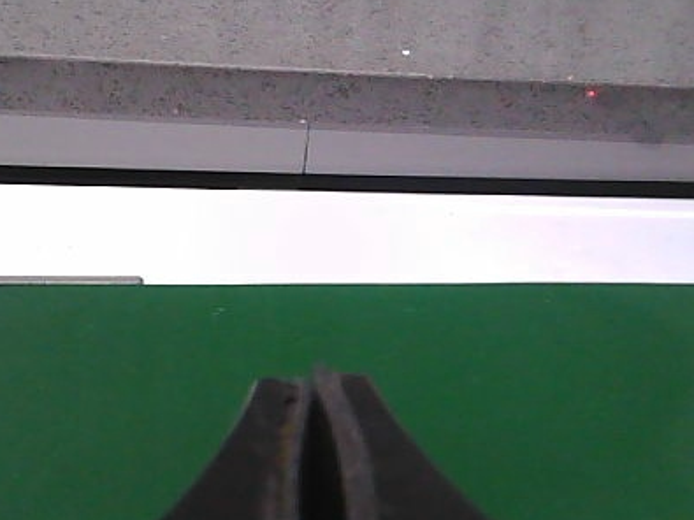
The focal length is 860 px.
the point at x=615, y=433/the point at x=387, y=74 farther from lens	The point at x=387, y=74
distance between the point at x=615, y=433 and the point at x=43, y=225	36 cm
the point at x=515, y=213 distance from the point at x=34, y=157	34 cm
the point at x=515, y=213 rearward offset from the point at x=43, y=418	27 cm
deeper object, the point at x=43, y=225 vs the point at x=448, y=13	The point at x=448, y=13
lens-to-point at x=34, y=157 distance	57 cm
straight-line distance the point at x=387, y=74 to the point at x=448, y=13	12 cm
